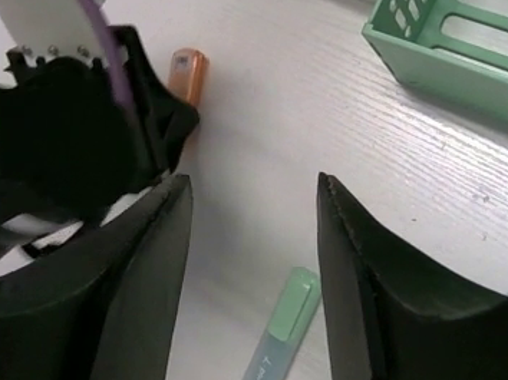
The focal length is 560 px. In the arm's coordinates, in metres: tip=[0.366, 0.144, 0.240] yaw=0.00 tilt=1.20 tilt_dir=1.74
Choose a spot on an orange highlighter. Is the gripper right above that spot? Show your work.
Orange highlighter: pixel (188, 63)
Going straight down, the gripper lands at: (411, 243)
Offset right in the picture: about -0.155 m
Offset up in the picture: about 0.135 m
Picture right, in the arm's axes = (cos(yaw), sin(yaw)) = (cos(0.00), sin(0.00)) = (1.000, 0.000)
Picture up, in the arm's axes = (-sin(yaw), cos(yaw)) = (0.000, 1.000)
Move = offset right * picture right + offset up * picture up = -0.155 * (1.000, 0.000) + 0.135 * (0.000, 1.000) = (-0.155, 0.135) m
Target = tip + move = (0.366, 0.144) + (-0.155, 0.135) = (0.211, 0.279) m
Length of the move = sqrt((-0.155)^2 + 0.135^2) = 0.206 m
Lined up (within 0.02 m)? 0.206 >= 0.02, so no
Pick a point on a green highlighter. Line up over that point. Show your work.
Green highlighter: pixel (300, 296)
Going straight down, the gripper lands at: (411, 243)
Offset right in the picture: about -0.069 m
Offset up in the picture: about -0.032 m
Picture right, in the arm's axes = (cos(yaw), sin(yaw)) = (cos(0.00), sin(0.00)) = (1.000, 0.000)
Picture up, in the arm's axes = (-sin(yaw), cos(yaw)) = (0.000, 1.000)
Move = offset right * picture right + offset up * picture up = -0.069 * (1.000, 0.000) + (-0.032) * (0.000, 1.000) = (-0.069, -0.032) m
Target = tip + move = (0.366, 0.144) + (-0.069, -0.032) = (0.297, 0.112) m
Length of the move = sqrt((-0.069)^2 + (-0.032)^2) = 0.076 m
Already lined up (within 0.02 m)? 0.076 >= 0.02, so no
